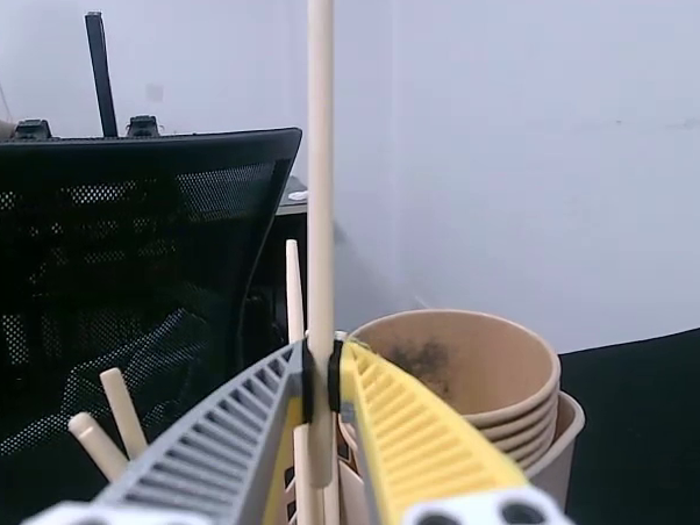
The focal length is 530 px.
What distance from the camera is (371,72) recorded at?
4.625 ft

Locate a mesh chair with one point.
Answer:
(126, 253)

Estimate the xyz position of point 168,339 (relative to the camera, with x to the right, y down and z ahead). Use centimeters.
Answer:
(-18.9, 8.0, 54.9)

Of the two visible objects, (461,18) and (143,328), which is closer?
(143,328)

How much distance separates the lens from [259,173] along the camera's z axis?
0.53m

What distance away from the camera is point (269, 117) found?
1.52 m

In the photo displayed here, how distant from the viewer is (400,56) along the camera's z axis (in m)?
1.34

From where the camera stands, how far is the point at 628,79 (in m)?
0.77

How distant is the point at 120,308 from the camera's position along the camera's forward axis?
0.51 m

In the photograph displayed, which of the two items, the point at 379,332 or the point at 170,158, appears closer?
the point at 379,332

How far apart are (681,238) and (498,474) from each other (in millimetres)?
771

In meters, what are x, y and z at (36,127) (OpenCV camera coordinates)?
(-0.488, -0.211, 0.821)

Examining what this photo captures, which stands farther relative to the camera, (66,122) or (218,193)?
(66,122)

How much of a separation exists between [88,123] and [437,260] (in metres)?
0.98

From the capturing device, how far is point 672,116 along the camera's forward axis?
2.350 feet

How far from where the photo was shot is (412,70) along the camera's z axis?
4.276ft

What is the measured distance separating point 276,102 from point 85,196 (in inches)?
45.52

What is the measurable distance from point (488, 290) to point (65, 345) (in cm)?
84.1
